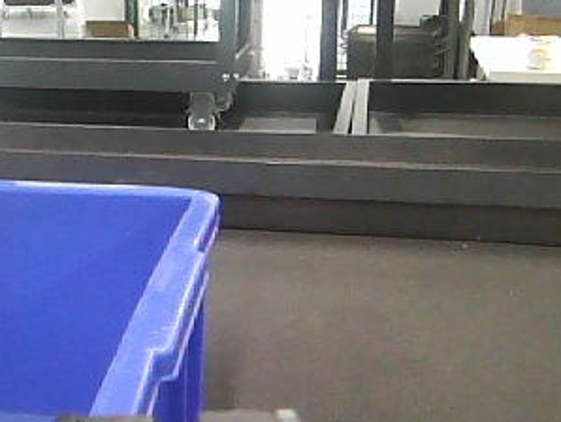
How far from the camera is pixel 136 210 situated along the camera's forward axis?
592 mm

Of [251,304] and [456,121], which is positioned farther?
[456,121]

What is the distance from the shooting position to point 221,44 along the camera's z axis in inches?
69.94

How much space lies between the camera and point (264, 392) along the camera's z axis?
698mm

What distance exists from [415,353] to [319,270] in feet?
0.620

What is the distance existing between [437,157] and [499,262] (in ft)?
1.206

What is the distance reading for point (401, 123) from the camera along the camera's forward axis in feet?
6.345

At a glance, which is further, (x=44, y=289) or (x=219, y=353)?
(x=219, y=353)

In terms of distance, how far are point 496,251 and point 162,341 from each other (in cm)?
66.5

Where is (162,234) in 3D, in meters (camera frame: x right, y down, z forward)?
(-0.076, 0.015, 0.595)

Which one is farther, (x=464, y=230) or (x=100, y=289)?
(x=464, y=230)

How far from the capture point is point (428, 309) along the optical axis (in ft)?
2.803

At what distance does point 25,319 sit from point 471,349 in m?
0.367

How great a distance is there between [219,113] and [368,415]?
1309 mm

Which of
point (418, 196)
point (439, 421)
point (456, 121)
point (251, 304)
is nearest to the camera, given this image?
point (439, 421)

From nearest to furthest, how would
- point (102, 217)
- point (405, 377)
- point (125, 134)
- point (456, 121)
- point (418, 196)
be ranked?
point (102, 217) < point (405, 377) < point (418, 196) < point (125, 134) < point (456, 121)

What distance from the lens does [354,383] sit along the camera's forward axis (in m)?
0.720

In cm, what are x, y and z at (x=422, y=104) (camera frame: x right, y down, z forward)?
(29.5, -22.4, 202.6)

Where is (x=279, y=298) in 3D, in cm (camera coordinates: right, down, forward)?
(-0.1, 8.1, 86.6)

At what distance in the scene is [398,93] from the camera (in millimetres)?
1982

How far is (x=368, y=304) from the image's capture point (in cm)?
86.3

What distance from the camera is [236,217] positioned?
105.2cm

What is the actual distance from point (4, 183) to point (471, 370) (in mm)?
386
